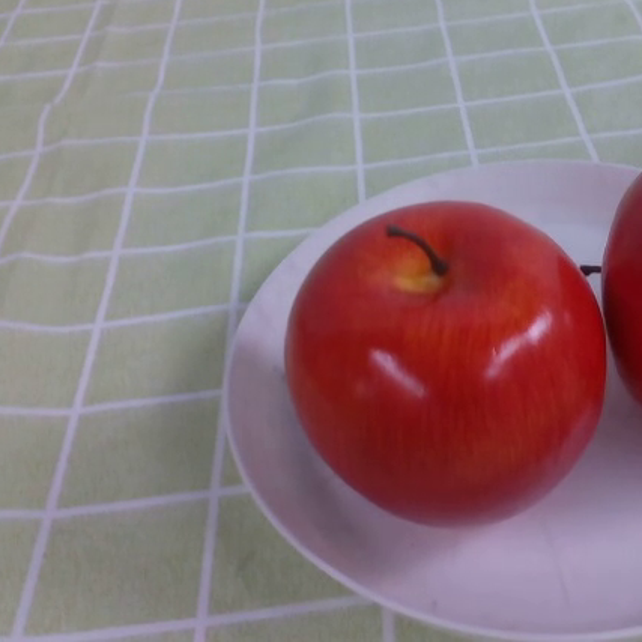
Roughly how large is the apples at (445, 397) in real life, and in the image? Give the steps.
Actual size ≈ 8.1 cm
Opposite edges: (445, 202), (445, 525)
Size in pixels = 525 - 202 = 323 px
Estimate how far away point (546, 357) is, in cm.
20.5
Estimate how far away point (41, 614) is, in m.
0.240
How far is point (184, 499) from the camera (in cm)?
26.3
